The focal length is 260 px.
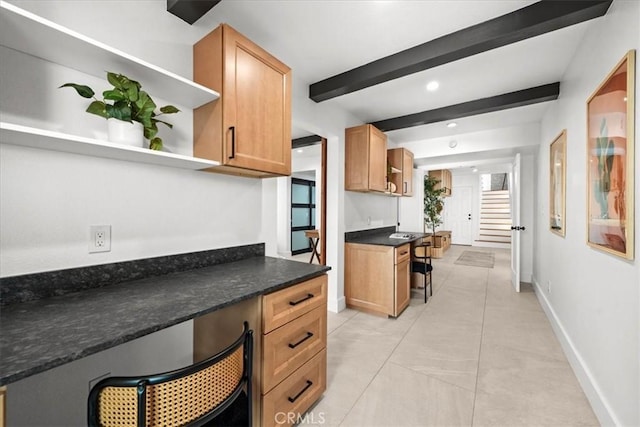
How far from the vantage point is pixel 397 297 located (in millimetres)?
3045

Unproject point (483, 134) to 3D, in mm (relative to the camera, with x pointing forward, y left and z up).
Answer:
(4109, -2538, 1226)

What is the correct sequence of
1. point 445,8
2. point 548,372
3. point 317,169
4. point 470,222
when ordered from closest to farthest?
1. point 445,8
2. point 548,372
3. point 317,169
4. point 470,222

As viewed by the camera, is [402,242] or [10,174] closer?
[10,174]

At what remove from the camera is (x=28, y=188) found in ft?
3.51

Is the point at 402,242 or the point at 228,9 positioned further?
the point at 402,242

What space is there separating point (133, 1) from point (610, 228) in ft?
9.32

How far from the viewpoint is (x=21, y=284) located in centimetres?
104

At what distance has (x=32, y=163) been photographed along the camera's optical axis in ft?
3.54

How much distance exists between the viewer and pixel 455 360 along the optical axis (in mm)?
2174

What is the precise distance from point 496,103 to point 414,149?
177 cm

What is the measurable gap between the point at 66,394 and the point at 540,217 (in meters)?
4.86

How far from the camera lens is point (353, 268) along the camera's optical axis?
3324mm

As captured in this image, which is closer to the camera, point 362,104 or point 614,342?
point 614,342

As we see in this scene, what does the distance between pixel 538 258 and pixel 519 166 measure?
1377 millimetres

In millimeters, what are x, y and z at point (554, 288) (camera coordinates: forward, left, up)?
(2756, -2441, -781)

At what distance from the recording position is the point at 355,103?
3215 mm

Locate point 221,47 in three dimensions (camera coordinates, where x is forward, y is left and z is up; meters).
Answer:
(1.45, 0.54, 0.91)

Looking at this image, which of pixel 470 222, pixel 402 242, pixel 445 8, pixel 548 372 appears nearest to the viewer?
pixel 445 8

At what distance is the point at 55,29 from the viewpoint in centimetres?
93

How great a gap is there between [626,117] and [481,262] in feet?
17.9

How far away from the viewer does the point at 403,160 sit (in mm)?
4105

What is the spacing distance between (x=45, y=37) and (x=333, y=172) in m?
2.56
